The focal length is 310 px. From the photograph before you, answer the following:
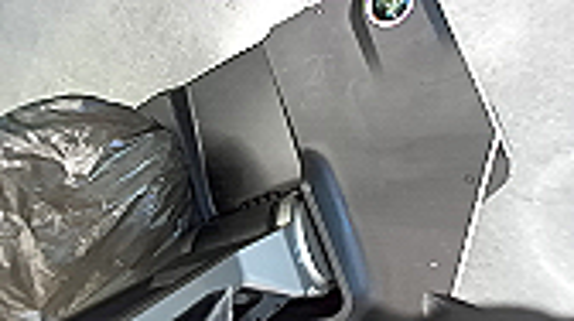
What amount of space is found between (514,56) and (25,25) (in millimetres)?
1356

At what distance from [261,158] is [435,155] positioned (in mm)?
242

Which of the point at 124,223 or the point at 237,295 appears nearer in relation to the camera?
the point at 237,295

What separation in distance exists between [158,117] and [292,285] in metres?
0.39

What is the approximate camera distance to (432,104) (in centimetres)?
36.6

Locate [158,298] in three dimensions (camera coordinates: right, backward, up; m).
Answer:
(-0.089, -0.216, -0.097)

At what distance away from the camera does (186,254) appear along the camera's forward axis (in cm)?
36.2

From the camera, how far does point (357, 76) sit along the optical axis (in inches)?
15.71

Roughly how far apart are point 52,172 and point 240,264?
228 millimetres

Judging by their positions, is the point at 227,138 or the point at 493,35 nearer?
the point at 227,138

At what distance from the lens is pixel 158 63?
840mm

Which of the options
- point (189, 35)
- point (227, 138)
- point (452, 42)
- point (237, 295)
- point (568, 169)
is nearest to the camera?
point (237, 295)

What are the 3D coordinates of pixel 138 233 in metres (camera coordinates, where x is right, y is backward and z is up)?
(-0.165, -0.344, -0.082)

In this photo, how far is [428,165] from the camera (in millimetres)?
366

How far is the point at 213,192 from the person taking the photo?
0.52m

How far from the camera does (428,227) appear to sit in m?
0.36

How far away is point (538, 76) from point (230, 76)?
55.8 centimetres

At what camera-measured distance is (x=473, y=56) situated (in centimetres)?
59.0

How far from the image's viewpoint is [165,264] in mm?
346

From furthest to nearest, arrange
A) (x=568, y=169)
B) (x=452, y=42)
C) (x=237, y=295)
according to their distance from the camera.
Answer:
(x=568, y=169), (x=452, y=42), (x=237, y=295)

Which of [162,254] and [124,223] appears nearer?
[124,223]

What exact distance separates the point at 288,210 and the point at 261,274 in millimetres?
84

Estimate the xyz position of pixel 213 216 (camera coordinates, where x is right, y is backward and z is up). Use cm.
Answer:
(-11.2, -47.5, -8.7)
